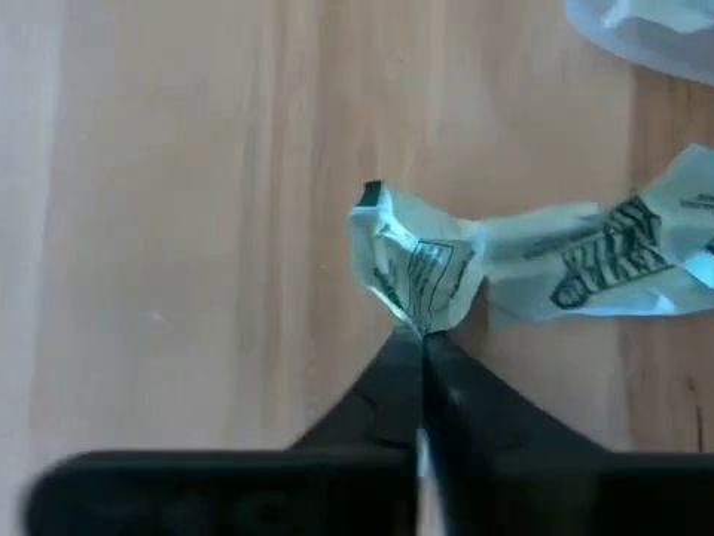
The crumpled packet @ (414, 268) has a depth from the camera of 10 cm.
Of point (676, 230) and point (75, 331), the camera is farther from point (75, 331).
In this image, the depth of point (308, 411) is roughly 11 cm.
